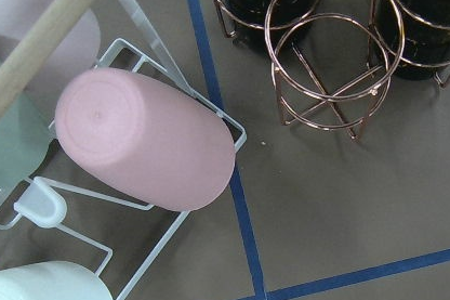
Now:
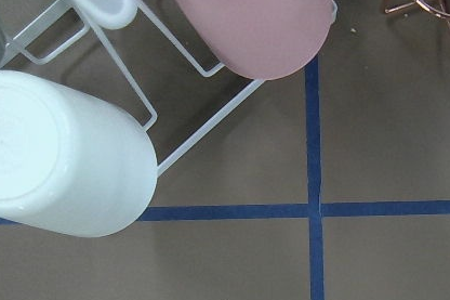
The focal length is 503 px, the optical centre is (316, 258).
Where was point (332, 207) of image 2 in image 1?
[276, 294]
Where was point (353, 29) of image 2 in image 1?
[263, 142]
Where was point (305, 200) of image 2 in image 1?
[252, 293]
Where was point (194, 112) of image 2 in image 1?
[143, 239]
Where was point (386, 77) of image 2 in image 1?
[299, 175]
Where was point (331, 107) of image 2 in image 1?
[258, 210]
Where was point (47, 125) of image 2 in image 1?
out of view
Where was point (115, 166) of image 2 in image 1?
out of view
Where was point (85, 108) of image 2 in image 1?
[43, 284]
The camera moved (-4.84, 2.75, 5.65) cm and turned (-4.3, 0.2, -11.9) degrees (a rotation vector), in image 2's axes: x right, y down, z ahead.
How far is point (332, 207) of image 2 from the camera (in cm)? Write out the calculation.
Same point in image 1: (276, 294)
Lens distortion: small
Corrected for the turn = (276, 294) rotated by (4.3, -0.2, 11.9) degrees = (272, 247)
Parallax in x = 272 - 332 = -60 px
Pixels from centre = 272 - 316 = -44 px
Depth = (focal length * move right - pixels from centre * move ahead) / parallax = (503 * (-4.84) - (-44) * 5.65) / (-60) = (-2434.52 - (-248.6)) / (-60) = -2185.92 / (-60) = 36.4 cm
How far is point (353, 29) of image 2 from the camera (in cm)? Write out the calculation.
Same point in image 1: (263, 142)
Lens distortion: small
Corrected for the turn = (263, 142) rotated by (4.3, -0.2, 11.9) degrees = (290, 93)
Parallax in y = 93 - 29 = 64 px
Pixels from centre = 93 - 258 = -165 px
Depth = (focal length * move down - pixels from centre * move ahead) / parallax = (503 * 2.75 - (-165) * 5.65) / 64 = (1383.25 - (-932.25)) / 64 = 2315.5 / 64 = 36.2 cm
